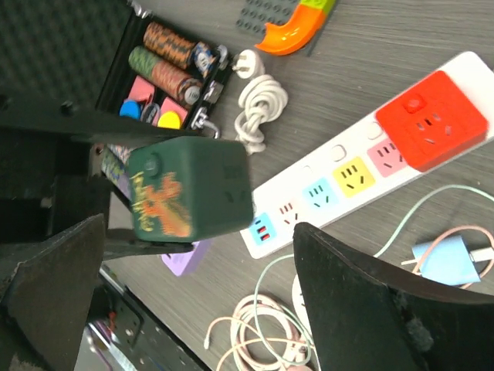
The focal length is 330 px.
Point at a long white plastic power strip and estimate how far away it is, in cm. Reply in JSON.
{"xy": [306, 195], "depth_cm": 38.6}
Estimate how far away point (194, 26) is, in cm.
53.9
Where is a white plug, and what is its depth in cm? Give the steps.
Location: (249, 66)
Edges: (241, 51), (253, 77)
Apparent size = √((253 - 241)² + (77 - 51)²) = 29 px
True size ≈ 3.7 cm
Depth = focal length × true size / apparent size = 330 × 3.7 / 29 = 42.1 cm
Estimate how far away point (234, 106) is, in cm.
48.7
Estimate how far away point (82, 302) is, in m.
0.12
